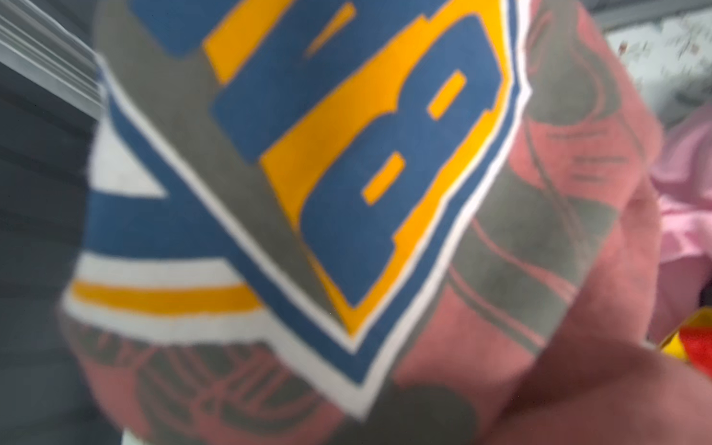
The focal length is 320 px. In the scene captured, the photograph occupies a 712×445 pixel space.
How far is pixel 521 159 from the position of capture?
61 mm

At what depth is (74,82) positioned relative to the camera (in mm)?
357

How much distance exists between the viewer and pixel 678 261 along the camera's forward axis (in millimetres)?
259

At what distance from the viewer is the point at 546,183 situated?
6.2 centimetres

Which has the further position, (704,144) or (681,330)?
(704,144)

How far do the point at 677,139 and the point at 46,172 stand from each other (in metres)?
0.604

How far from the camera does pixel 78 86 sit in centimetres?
36.3

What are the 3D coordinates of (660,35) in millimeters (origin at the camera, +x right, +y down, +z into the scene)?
(318, -183, 326)

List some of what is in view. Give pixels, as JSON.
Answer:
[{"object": "cloth", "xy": [341, 208]}]

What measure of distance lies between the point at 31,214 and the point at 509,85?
44.4 centimetres

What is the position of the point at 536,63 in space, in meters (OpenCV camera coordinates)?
(0.036, -0.030, 0.063)

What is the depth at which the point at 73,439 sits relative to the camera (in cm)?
34.5

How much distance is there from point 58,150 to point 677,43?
2.196ft

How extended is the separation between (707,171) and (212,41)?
34.5cm

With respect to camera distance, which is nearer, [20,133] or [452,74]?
[452,74]

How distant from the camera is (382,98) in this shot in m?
0.050

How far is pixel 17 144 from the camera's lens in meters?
0.315
